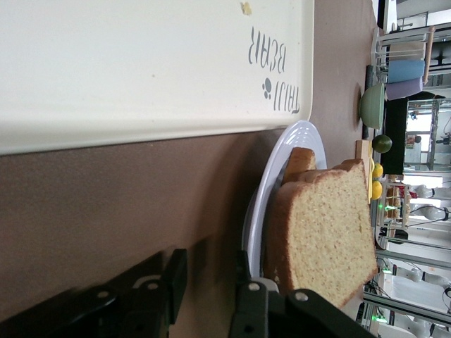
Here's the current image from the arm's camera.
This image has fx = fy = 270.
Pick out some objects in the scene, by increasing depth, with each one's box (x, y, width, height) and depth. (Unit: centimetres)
- bread slice: [264, 159, 113, 149], 19.9 cm
- bread slice: [282, 147, 34, 37], 22.9 cm
- white plate: [242, 120, 85, 157], 25.3 cm
- green bowl: [359, 83, 26, 47], 78.0 cm
- wooden cutting board: [355, 139, 18, 62], 85.0 cm
- green avocado: [372, 134, 21, 20], 97.2 cm
- white dish rack: [371, 26, 64, 58], 98.2 cm
- yellow lemon: [372, 163, 11, 15], 110.8 cm

